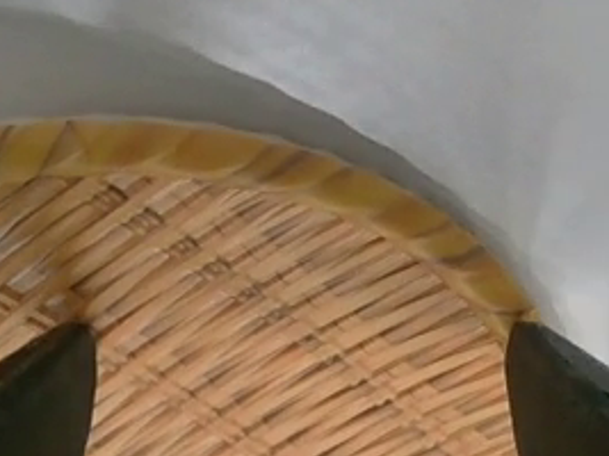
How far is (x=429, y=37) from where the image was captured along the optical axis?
11.4 centimetres

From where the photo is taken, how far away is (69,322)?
0.141m

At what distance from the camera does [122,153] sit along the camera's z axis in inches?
4.64

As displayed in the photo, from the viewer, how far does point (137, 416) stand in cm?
15.9

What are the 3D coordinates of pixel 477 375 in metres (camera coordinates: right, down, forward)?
(0.032, 0.027, 0.162)

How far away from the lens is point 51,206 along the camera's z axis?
126mm

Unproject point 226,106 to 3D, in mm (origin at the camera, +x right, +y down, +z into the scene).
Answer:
(-11, -17, 126)

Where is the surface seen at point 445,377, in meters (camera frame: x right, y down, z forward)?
(0.026, 0.027, 0.162)

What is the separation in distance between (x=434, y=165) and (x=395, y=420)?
59 millimetres

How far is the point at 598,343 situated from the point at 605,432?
0.211 feet

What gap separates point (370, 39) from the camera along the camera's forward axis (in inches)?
4.55

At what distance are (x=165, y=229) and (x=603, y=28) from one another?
0.218 feet

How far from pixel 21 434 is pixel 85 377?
0.031 m

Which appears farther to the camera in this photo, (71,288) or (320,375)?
(320,375)

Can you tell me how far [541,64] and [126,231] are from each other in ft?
0.206

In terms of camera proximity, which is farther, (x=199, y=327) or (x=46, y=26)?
(x=199, y=327)

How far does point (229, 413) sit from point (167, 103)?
6.2 cm

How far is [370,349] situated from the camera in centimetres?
15.5

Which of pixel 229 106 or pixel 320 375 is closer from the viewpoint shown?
pixel 229 106

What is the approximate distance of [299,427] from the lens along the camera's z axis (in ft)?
0.549

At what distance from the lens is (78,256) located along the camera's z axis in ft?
0.435
